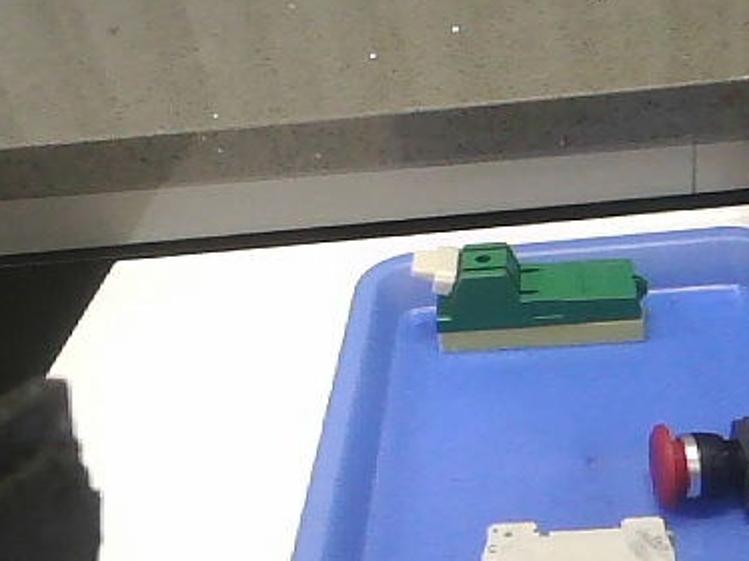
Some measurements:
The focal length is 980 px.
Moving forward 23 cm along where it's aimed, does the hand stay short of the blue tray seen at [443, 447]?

Yes.

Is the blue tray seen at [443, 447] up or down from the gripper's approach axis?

Down.

